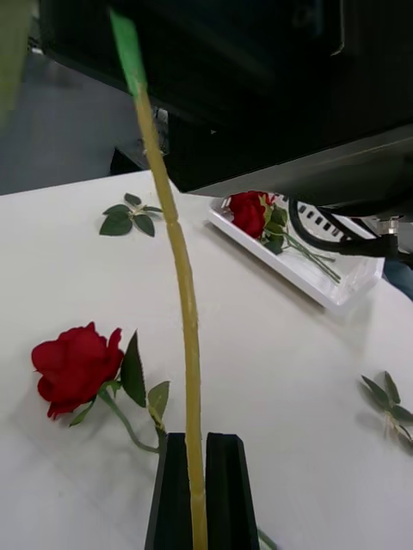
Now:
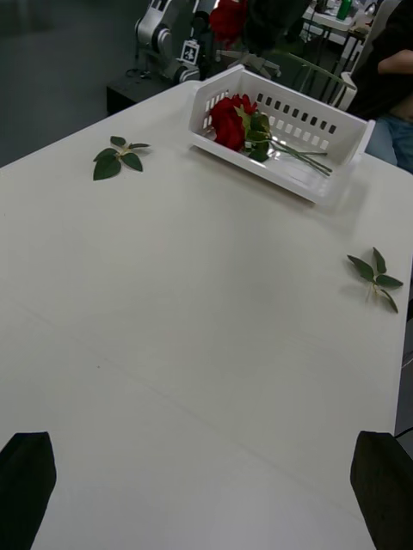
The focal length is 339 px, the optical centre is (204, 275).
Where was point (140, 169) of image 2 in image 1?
[152, 234]
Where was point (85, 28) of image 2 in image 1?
[107, 96]
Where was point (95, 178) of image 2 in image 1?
[101, 232]
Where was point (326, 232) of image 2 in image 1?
[338, 344]
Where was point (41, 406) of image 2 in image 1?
out of view
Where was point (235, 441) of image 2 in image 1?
out of view
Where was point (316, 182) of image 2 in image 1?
[328, 288]
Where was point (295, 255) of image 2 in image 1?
[309, 366]
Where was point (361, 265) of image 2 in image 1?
[376, 389]
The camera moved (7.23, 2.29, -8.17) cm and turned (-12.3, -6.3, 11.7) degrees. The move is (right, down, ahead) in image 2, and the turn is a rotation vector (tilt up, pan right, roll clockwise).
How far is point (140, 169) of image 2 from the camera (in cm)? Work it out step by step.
Same point in image 1: (152, 234)
Lens distortion: small
Without the rotation = (152, 234) rotated by (12.3, 6.3, -11.7) degrees = (173, 167)
Disparity in x = 173 - 140 = 33 px
Pixels from centre = 173 - 204 = -31 px
Depth = (focal length × move right - pixels from centre × move ahead) / disparity = (339 × 7.23 - (-31) × (-8.17)) / 33 = (2450.97 - 253.27) / 33 = 2197.7 / 33 = 66.6 cm
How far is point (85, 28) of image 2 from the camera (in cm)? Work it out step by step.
Same point in image 1: (107, 96)
Lens distortion: too large to triangulate
Estimated depth ≈ 331.4 cm
